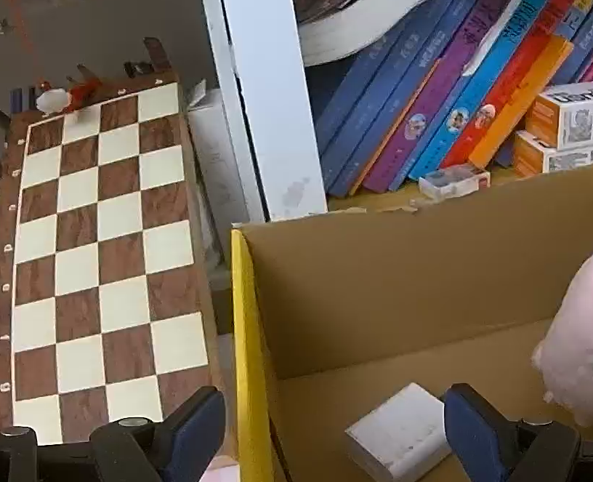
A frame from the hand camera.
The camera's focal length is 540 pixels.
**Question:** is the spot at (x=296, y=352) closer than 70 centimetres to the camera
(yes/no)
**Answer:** yes

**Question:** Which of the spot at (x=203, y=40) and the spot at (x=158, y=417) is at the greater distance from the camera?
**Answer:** the spot at (x=203, y=40)

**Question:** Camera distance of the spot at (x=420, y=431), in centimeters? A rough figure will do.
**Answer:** around 26 centimetres

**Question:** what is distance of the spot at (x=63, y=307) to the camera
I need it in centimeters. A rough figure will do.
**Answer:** around 31 centimetres

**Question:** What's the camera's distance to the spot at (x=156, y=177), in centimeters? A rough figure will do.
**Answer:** around 35 centimetres

